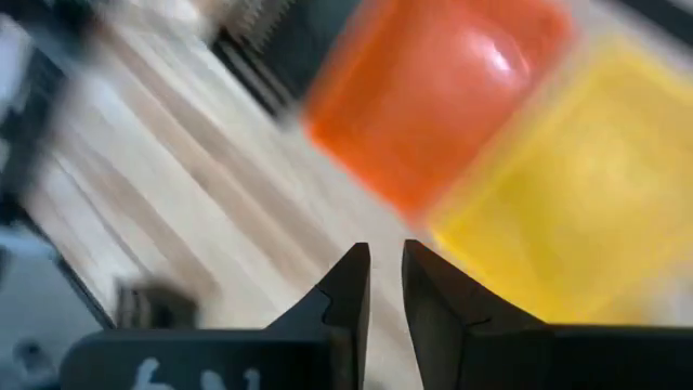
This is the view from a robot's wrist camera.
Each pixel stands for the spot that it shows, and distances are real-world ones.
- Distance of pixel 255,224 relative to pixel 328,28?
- The Euclidean distance from pixel 328,28 to pixel 255,224 measures 243 millimeters.
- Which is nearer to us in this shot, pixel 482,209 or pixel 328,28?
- Of pixel 328,28 and pixel 482,209, the one nearer the lens is pixel 482,209.
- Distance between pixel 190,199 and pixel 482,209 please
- The straight-line distance between pixel 190,199 and pixel 482,209 is 383 millimeters.
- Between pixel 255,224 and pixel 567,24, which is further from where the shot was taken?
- Between pixel 567,24 and pixel 255,224, the more distant from the lens is pixel 255,224.
